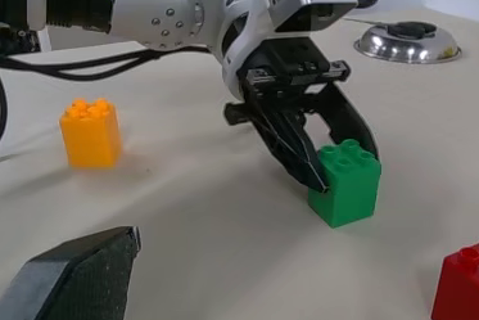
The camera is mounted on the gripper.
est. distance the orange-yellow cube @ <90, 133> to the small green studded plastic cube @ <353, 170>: 18.5 cm
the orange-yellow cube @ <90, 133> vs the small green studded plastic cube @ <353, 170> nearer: The small green studded plastic cube
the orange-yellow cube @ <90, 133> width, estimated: 3.7 cm
